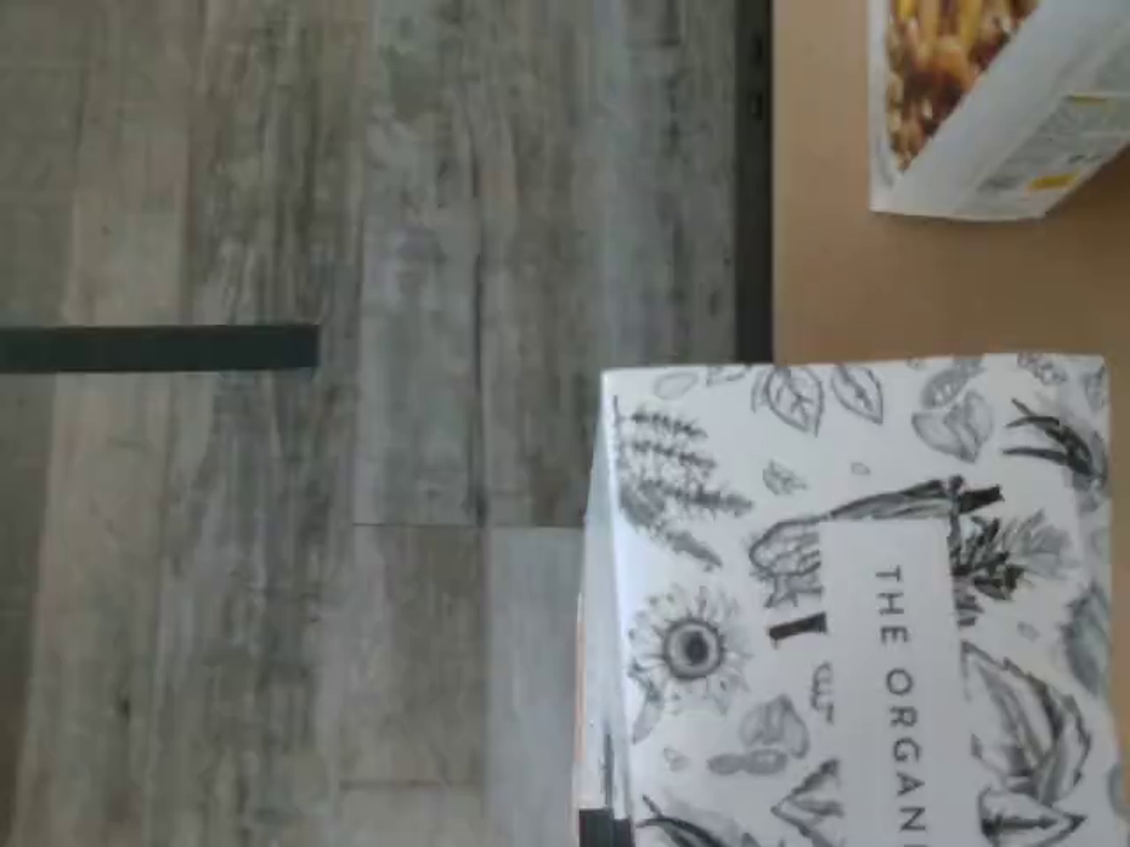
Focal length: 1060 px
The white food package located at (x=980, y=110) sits 28.4cm from the camera.
